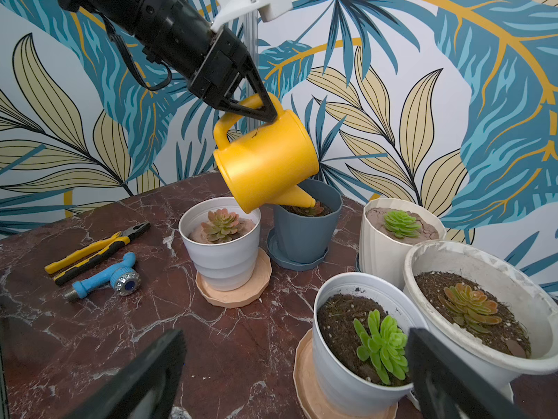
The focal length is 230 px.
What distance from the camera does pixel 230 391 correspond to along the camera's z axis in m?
0.309

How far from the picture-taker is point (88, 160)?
61.7 centimetres

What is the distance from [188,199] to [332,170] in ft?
1.430

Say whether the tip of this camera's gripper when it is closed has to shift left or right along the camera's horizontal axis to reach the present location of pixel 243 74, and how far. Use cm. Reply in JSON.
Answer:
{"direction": "left", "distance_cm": 5.0}

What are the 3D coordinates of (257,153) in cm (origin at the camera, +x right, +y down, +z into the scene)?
(-2.9, -7.2, 32.3)

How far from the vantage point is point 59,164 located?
583mm

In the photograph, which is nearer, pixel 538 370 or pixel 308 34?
pixel 538 370

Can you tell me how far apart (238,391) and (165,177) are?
25.14 inches

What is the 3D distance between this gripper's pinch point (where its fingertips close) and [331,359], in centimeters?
16.2

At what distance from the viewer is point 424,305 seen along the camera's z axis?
0.813ft

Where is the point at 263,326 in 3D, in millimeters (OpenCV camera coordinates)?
(-24, 173, 377)

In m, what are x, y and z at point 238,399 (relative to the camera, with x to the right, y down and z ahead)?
(-0.049, 0.222, 0.302)

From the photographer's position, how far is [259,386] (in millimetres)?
313

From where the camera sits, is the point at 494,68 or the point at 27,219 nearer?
the point at 494,68

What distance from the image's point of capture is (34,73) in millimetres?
499

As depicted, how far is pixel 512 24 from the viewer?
377 mm

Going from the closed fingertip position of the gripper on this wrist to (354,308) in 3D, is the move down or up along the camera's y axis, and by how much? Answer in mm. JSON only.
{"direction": "down", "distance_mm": 71}

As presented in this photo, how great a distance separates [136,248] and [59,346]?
0.188 m

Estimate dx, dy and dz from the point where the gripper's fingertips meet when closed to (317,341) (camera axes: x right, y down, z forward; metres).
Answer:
(0.034, 0.081, 0.154)

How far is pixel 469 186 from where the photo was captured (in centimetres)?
49.8

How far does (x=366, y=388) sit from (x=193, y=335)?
26.0cm

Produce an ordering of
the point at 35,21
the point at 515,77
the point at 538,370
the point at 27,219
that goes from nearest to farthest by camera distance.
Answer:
the point at 538,370 → the point at 515,77 → the point at 35,21 → the point at 27,219

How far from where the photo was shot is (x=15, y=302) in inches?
15.94

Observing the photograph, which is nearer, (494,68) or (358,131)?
(494,68)

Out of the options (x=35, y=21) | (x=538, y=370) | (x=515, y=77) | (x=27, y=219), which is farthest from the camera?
(x=27, y=219)

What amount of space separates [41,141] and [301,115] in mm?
644

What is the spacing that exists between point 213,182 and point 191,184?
0.210 ft
